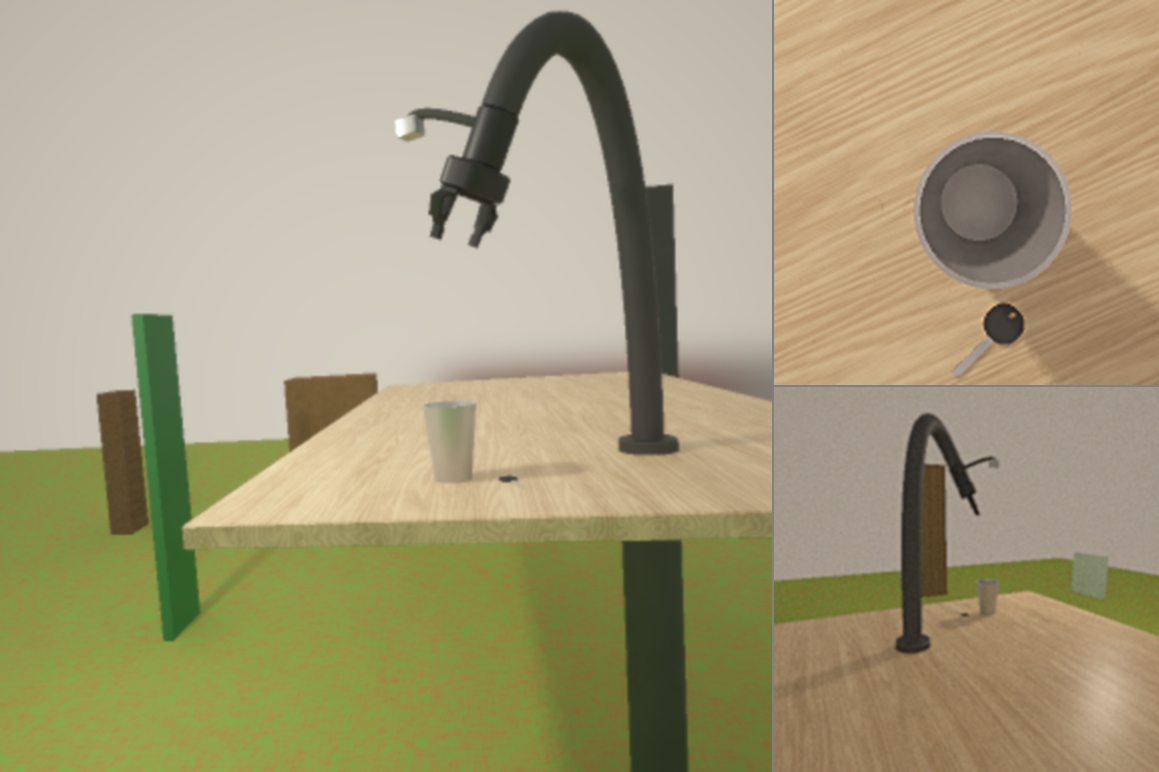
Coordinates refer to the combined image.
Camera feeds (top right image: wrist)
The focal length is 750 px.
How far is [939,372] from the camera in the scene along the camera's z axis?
47.2 cm

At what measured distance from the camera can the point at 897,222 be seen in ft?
1.536

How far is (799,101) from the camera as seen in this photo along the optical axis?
0.463m

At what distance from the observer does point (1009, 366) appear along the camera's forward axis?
1.554ft

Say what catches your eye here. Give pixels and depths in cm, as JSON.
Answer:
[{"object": "key", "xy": [996, 333], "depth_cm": 46.9}, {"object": "cup", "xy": [993, 211], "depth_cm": 46.7}]

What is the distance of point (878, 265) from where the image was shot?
0.468 meters
